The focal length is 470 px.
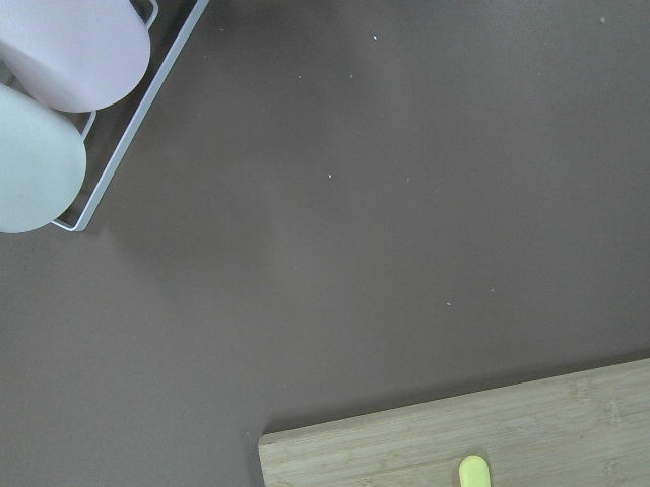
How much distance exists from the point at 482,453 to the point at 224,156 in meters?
0.292

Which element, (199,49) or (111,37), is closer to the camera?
(111,37)

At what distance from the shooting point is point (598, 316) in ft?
1.222

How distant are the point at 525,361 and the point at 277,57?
0.992ft

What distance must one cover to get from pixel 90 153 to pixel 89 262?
0.263ft

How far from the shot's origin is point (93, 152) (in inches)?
13.69

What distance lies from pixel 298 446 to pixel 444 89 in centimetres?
29.0

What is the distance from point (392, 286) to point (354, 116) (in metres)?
0.134

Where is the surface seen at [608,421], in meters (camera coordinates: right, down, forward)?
(0.214, 0.132, 0.354)

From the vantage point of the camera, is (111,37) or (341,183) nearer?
(111,37)

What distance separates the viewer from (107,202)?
35.1 centimetres

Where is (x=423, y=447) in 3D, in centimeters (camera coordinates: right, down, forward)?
(7.2, 14.8, 34.7)

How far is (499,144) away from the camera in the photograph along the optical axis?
367 millimetres

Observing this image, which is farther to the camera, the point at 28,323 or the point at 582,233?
the point at 582,233

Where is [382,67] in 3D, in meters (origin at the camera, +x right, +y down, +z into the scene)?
(0.043, -0.137, 0.361)

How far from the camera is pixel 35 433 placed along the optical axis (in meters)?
0.350

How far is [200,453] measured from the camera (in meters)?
0.357

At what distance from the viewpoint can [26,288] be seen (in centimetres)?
34.8

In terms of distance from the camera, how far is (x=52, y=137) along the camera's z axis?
0.247m

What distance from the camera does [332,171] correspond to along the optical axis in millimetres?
360

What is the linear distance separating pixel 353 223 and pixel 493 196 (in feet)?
0.363
